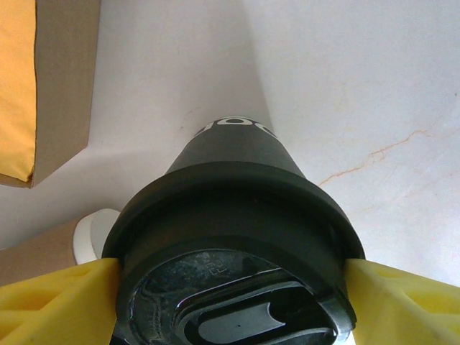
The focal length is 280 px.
<question>depth of the black cup at (233, 155)</question>
<answer>about 9.6 cm</answer>
<question>Shift the hand to face the black cup at (233, 155): how much over and up or down?</question>
<answer>0.0 cm right, 3.4 cm up</answer>
